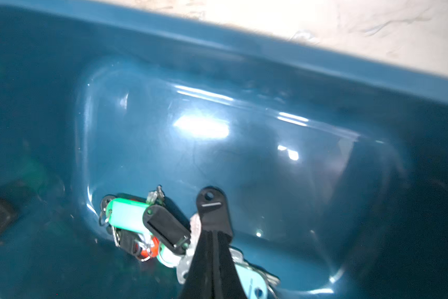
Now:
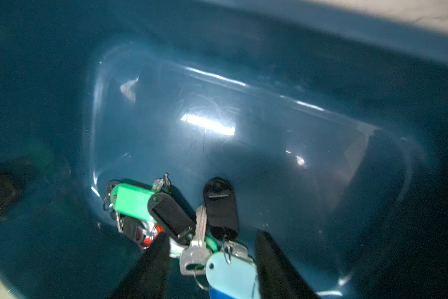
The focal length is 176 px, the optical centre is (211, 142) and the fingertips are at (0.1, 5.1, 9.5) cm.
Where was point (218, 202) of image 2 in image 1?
[211, 210]
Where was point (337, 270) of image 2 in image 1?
[328, 268]
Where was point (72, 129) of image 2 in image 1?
[65, 148]
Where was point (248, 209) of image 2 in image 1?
[241, 215]
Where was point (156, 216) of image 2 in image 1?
[152, 228]
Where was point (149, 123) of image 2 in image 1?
[140, 138]
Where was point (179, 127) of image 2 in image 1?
[170, 141]
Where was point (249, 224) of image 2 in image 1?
[243, 229]
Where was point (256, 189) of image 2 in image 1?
[248, 195]
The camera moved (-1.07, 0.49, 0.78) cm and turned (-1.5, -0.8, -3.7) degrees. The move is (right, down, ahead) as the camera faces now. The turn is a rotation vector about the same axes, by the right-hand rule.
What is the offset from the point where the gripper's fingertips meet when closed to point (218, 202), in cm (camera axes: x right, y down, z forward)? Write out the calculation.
Match in image 1: (211, 210)
Lens distortion: small
With the camera's turn undone = (211, 210) rotated by (1.5, 0.8, 3.7) degrees = (209, 205)
Shift in x = 209 - 218 = -9 px, too small to triangulate
Depth ~ 12.9 cm
Right of the camera ~ 0.5 cm
Down from the camera ~ 4.1 cm
From the fingertips = (right, down, depth) - fingertips = (0.5, 4.1, 12.9) - (0.1, 5.1, 9.5) = (0.4, -1.0, 3.4) cm
Would the fingertips close on that exact spot? no
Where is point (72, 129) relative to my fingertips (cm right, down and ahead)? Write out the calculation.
Match in image 1: (65, 148)
Lens distortion: small
With the camera's turn undone = (65, 148) rotated by (1.5, 0.8, 3.7) degrees = (69, 134)
Shift in y = 134 - 129 = 5 px, too small to triangulate
Depth ~ 12.4 cm
Right of the camera = (x - centre x) * depth / focal length = (72 - 211) * 12.4 / 176 = -9.8 cm
Down from the camera = (y - centre y) * depth / focal length = (129 - 142) * 12.4 / 176 = -0.9 cm
From the fingertips = (right, down, depth) - fingertips = (-9.8, -0.9, 12.4) - (0.1, 5.1, 9.5) = (-9.9, -6.0, 2.9) cm
Would the fingertips close on that exact spot? no
